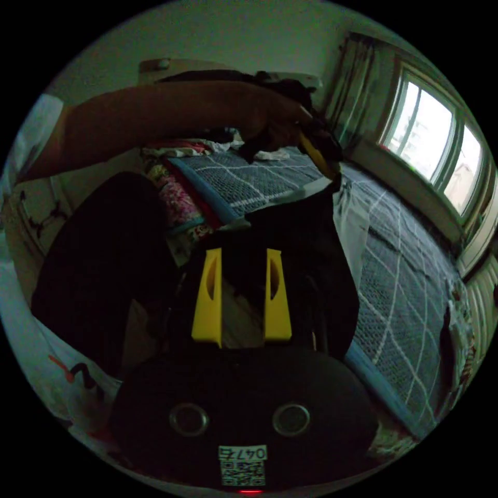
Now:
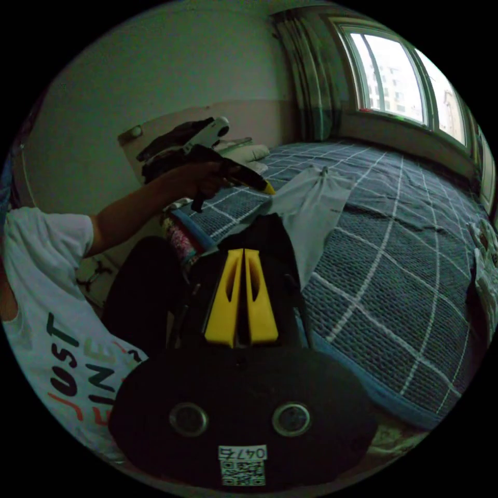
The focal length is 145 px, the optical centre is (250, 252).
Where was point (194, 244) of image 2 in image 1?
[202, 208]
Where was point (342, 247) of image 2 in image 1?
[373, 268]
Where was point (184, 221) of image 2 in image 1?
[188, 175]
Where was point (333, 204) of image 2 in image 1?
[361, 222]
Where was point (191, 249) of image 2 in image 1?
[195, 213]
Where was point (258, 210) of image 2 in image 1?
[291, 195]
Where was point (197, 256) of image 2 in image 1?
[206, 227]
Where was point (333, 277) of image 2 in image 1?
[371, 297]
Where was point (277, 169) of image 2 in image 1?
[298, 163]
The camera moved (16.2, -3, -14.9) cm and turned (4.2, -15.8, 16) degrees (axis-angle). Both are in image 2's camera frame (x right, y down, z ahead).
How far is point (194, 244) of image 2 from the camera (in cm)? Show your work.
Same point in image 1: (202, 208)
Lens distortion: small
Without the rotation = (202, 208) rotated by (-4.2, 15.8, -16) degrees = (236, 230)
Shift in x = 236 − 194 = 42 px
Pixels from centre = 236 − 250 = -14 px
Depth = (focal length × move right − pixels from centre × move ahead) ÷ shift = (145 × 16.2 − (-14) × (-14.9)) ÷ 42 = (2349 − 208.6) ÷ 42 = 2140.4 ÷ 42 = 51.0 cm
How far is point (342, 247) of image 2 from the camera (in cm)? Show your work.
Same point in image 1: (373, 268)
Lens distortion: too large to triangulate
Depth by eye ≈ 36.6 cm
